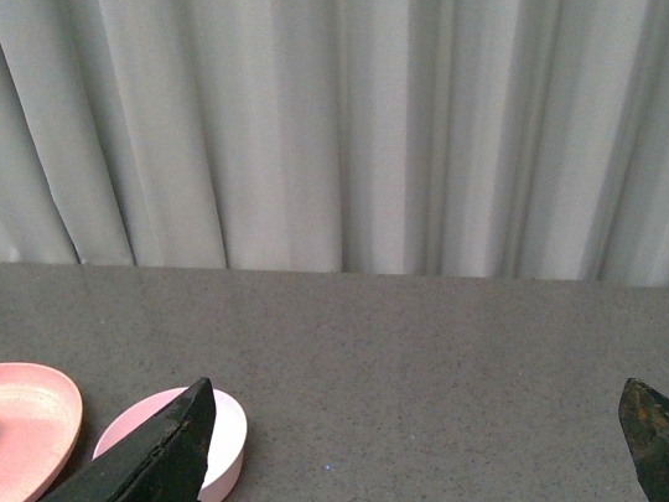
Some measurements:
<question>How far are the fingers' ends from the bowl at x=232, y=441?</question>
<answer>37.0cm</answer>
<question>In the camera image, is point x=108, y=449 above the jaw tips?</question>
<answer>no</answer>
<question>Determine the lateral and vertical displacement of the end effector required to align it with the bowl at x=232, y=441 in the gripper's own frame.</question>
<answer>12.6cm to the left; 26.7cm down</answer>
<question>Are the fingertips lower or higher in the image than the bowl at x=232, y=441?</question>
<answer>higher</answer>
